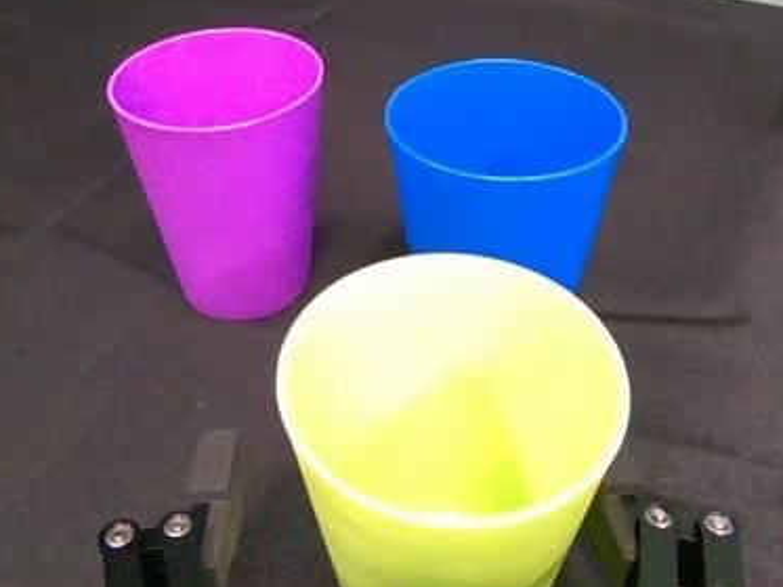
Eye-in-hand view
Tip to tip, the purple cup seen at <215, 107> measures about 9.5 centimetres.
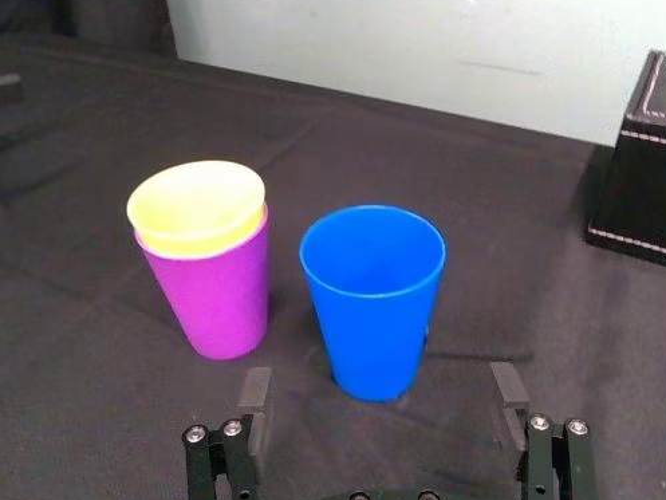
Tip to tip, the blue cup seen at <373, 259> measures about 9.1 centimetres.
